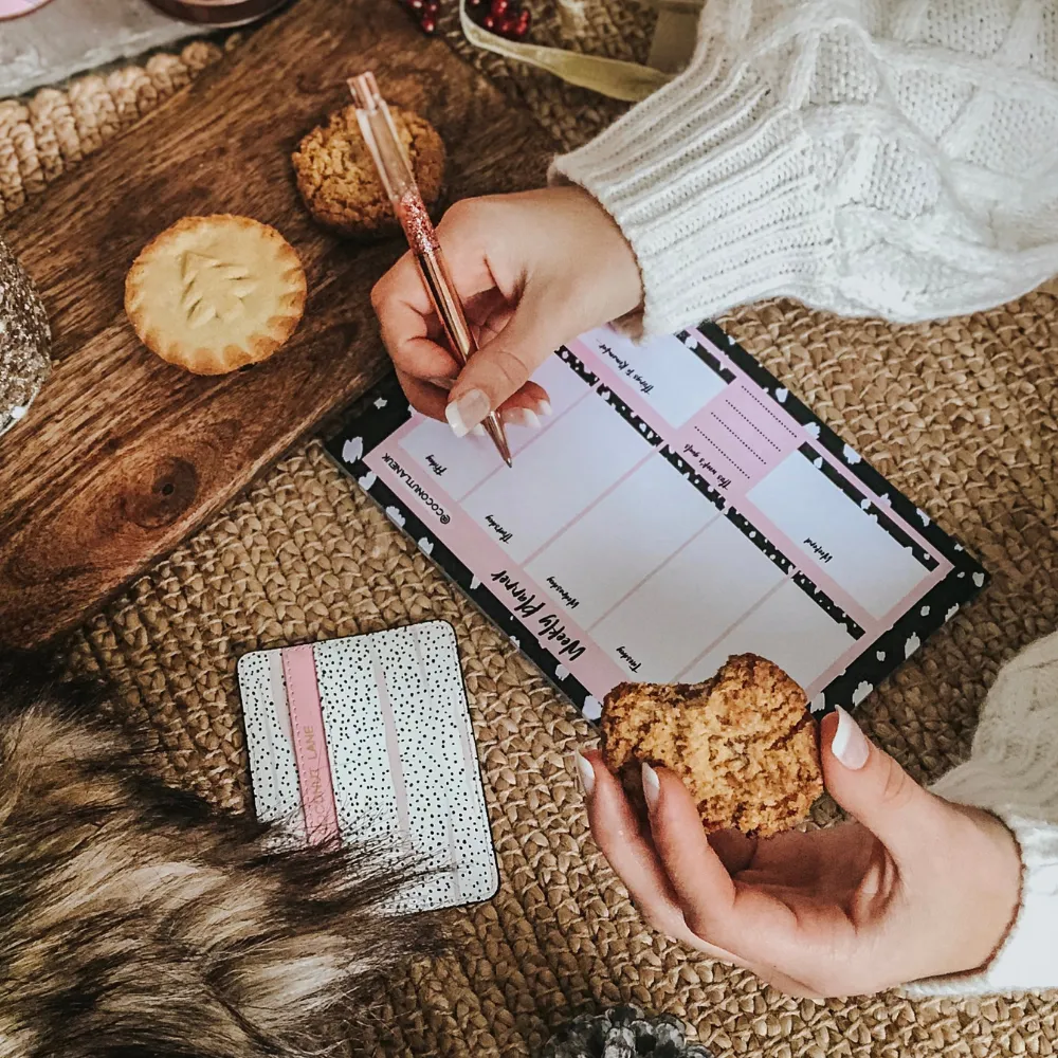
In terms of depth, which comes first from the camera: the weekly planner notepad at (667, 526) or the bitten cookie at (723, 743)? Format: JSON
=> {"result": "bitten cookie"}
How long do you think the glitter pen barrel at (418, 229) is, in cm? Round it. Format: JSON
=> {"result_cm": 15}
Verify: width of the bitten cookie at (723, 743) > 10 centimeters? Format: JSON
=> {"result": false}
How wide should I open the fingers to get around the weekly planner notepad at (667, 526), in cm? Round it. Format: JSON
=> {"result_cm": 16}
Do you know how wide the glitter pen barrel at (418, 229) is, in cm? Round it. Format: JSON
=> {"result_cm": 1}
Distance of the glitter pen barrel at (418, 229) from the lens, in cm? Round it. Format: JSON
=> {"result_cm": 58}
